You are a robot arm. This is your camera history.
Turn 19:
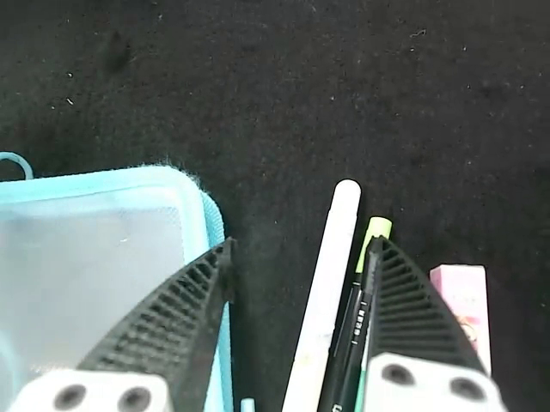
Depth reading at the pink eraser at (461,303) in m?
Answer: 0.139 m
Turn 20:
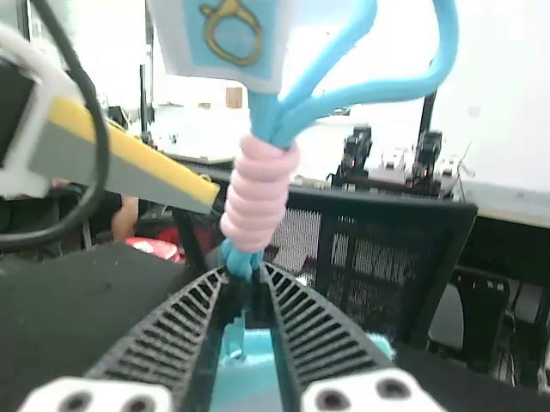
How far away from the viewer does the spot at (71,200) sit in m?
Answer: 1.616 m
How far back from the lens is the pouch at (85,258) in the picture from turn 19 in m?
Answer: 0.190 m
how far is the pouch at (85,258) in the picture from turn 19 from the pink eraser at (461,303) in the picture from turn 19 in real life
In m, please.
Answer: 0.168 m
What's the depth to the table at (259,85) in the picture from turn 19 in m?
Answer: 0.205 m
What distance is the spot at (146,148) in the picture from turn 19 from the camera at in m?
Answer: 0.203 m
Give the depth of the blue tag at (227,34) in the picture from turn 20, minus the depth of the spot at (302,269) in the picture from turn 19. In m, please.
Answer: -0.082 m
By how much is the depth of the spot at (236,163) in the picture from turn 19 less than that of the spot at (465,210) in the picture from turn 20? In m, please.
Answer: 0.279 m
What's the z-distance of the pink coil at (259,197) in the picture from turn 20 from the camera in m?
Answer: 0.109 m
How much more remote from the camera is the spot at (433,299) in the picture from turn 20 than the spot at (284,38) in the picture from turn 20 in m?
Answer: 0.446 m
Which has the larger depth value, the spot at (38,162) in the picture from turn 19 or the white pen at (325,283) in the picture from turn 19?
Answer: the spot at (38,162) in the picture from turn 19
